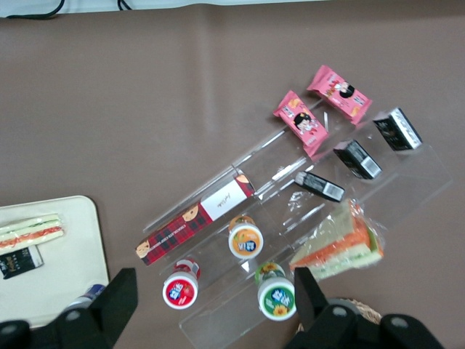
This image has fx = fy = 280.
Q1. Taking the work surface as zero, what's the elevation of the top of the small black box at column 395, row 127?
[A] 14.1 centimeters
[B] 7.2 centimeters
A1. A

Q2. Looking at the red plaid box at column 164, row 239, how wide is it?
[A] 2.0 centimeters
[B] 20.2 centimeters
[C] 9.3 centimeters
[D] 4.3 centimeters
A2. D

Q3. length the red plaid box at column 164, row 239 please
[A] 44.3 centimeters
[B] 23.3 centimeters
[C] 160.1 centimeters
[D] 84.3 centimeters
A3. B

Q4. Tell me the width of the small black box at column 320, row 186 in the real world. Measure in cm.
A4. 3.0 centimeters.

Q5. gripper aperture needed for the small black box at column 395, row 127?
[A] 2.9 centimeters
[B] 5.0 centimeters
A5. B

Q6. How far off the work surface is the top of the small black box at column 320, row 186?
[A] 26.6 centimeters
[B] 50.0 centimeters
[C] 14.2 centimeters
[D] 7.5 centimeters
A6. C

